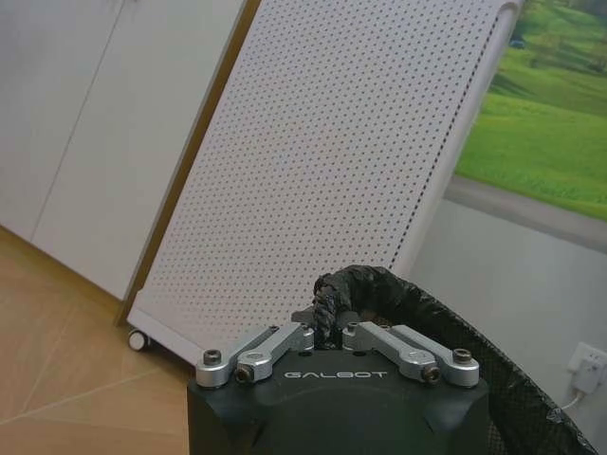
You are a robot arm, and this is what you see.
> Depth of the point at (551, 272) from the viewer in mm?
1072
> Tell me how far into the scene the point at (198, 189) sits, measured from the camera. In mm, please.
889
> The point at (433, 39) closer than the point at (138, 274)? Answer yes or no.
yes
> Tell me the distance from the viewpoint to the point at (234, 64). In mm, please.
890
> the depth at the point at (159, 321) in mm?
874
